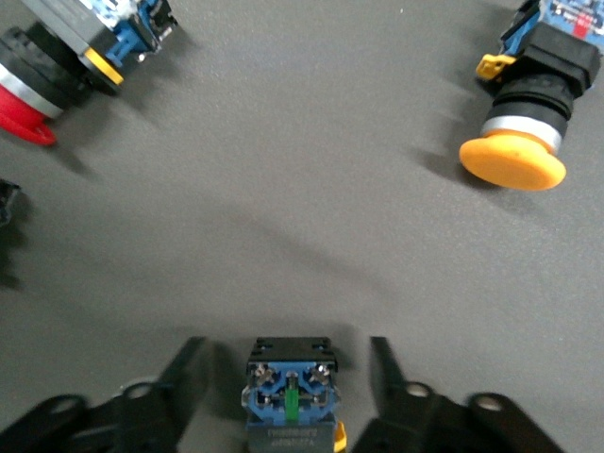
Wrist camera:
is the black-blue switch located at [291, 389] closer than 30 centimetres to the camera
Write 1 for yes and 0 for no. 1
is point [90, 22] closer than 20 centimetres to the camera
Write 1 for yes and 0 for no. 1
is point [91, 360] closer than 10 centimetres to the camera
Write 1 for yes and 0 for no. 0
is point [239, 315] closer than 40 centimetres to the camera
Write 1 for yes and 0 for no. 1
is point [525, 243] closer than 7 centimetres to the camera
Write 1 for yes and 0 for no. 0
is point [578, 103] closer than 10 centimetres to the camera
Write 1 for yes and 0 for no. 0
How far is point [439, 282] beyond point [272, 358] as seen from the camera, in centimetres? Around 2.5 centimetres
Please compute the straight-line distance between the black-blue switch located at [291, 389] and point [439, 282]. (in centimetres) Around 8.0 centimetres
